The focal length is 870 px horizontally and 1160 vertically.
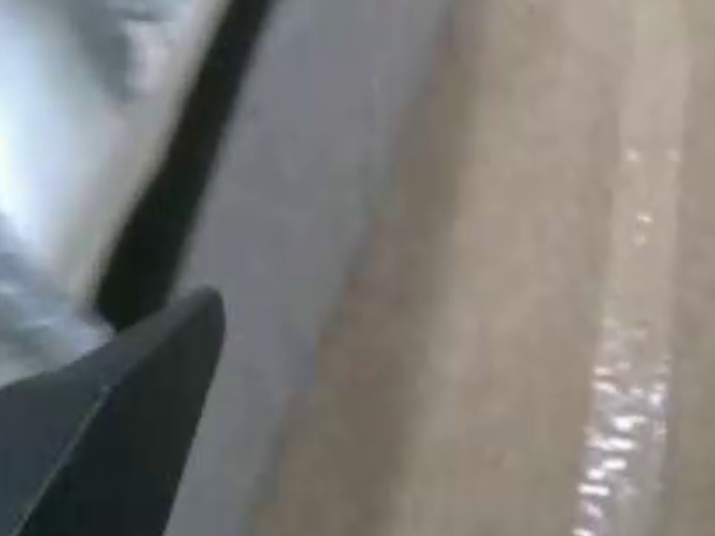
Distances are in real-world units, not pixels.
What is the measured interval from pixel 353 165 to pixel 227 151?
0.152 metres

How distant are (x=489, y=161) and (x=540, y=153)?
0.115 ft

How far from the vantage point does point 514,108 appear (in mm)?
600

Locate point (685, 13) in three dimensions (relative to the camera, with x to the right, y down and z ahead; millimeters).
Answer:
(239, -140, 604)

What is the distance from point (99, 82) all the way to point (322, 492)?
0.334 metres

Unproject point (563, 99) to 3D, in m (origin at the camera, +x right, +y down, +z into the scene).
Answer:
(0.145, -0.088, 0.594)

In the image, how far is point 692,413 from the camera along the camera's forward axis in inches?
18.08

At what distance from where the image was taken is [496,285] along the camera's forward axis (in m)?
0.534

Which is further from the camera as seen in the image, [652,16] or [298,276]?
[652,16]

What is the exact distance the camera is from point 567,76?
0.602m

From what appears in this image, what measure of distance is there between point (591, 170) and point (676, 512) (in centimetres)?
19.0

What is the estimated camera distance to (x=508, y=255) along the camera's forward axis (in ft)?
1.782

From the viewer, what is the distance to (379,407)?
1.691 ft

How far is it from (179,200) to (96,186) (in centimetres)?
16.1

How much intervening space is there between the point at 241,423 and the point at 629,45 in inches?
13.49

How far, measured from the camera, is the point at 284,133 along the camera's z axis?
1.421ft

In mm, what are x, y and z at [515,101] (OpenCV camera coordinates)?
(112, -88, 603)

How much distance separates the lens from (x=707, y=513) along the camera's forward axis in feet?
1.414

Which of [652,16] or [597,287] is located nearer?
[597,287]

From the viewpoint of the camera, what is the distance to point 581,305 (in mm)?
512
